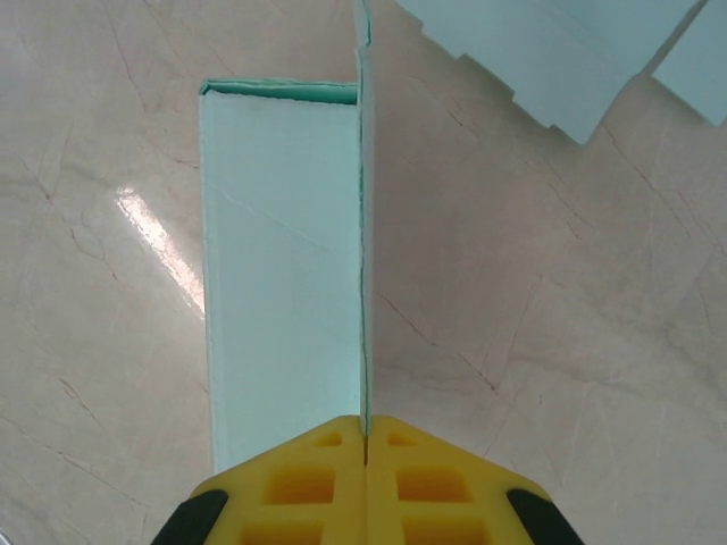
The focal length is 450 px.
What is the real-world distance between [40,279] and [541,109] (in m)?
0.250

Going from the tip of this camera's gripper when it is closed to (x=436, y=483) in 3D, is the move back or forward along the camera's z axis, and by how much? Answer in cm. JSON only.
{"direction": "back", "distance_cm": 2.2}

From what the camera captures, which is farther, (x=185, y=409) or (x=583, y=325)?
(x=185, y=409)

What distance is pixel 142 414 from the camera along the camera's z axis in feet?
0.766

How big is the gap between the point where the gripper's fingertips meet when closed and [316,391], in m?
0.023

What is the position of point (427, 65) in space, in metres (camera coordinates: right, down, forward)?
(0.030, -0.091, 0.192)

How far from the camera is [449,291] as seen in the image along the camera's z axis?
0.684 feet

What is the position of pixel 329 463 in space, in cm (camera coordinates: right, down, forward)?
(-0.5, 3.0, 7.1)

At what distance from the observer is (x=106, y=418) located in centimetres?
23.6

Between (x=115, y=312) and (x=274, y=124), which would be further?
(x=115, y=312)

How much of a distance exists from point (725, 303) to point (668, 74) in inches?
4.09

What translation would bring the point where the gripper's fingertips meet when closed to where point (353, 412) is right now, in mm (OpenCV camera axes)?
(-3, -1, 18)

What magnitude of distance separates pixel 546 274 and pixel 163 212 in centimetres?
18.3

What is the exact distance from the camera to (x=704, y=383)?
0.674 feet

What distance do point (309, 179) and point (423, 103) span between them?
0.110 metres

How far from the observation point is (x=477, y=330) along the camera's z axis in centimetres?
21.1

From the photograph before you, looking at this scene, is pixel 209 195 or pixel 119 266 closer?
pixel 209 195

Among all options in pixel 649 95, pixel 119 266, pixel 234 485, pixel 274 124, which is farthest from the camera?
pixel 119 266

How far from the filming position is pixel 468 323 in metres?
0.210

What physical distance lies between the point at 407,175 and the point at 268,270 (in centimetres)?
11.0

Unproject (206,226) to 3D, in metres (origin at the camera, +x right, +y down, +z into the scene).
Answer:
(-0.037, -0.012, 0.108)

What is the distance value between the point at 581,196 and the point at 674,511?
163 millimetres

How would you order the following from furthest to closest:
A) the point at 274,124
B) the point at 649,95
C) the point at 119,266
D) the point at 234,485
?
the point at 119,266 → the point at 649,95 → the point at 274,124 → the point at 234,485

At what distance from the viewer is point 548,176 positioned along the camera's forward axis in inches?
7.72

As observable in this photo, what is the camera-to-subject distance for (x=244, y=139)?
0.105m

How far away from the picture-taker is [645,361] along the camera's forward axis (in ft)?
0.676

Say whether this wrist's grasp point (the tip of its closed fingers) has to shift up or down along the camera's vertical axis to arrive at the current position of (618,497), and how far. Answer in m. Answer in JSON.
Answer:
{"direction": "down", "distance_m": 0.076}
